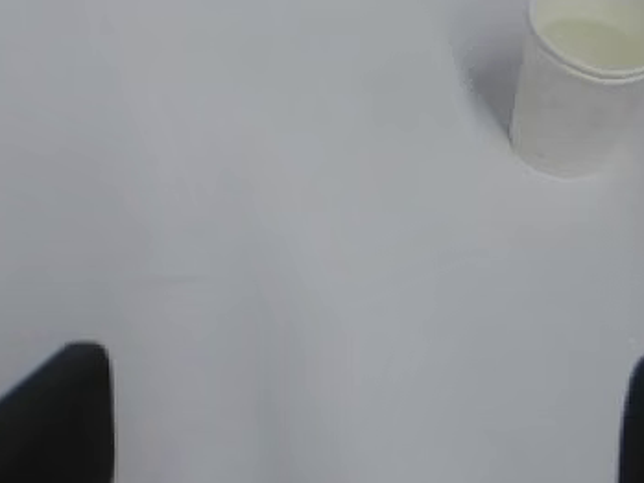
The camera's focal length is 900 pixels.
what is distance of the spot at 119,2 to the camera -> The camera is 52.2 cm from the spot at 119,2.
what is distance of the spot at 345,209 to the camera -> The camera is 44.3 cm from the spot at 345,209.
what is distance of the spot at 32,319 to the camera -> The camera is 40.5 cm from the spot at 32,319.
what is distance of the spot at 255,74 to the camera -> The camera is 49.3 cm from the spot at 255,74.
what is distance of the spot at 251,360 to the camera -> The camera is 39.7 cm from the spot at 251,360.
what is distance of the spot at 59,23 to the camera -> The camera is 51.0 cm from the spot at 59,23.
